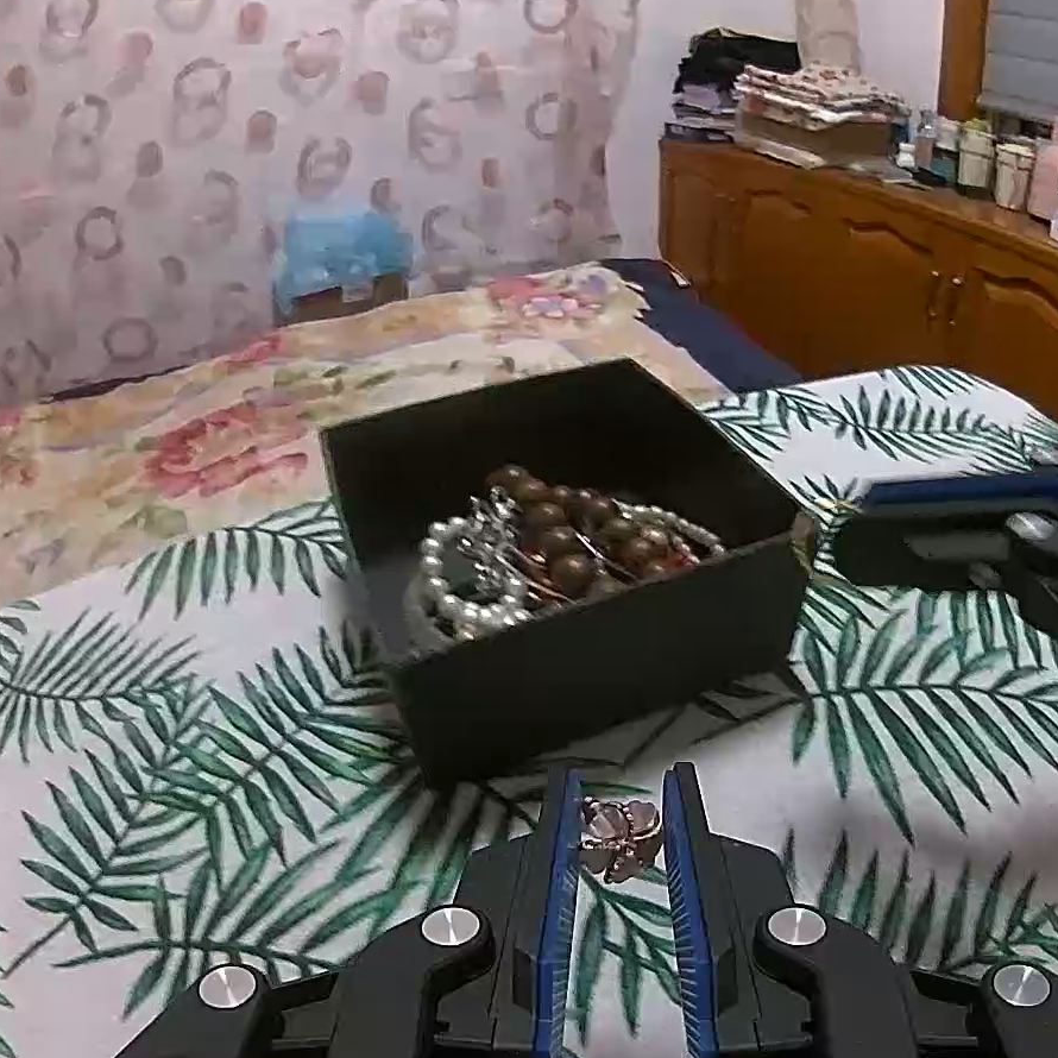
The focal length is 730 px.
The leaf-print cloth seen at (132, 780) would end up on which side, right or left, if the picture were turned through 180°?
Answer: Right.
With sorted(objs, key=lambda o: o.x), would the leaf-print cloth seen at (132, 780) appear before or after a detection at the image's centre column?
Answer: Before.
